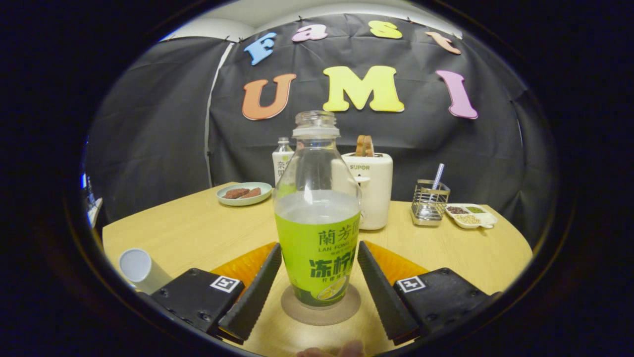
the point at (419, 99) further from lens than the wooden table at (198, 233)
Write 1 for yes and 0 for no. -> 1
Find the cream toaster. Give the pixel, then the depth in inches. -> (374, 191), 11.3 in
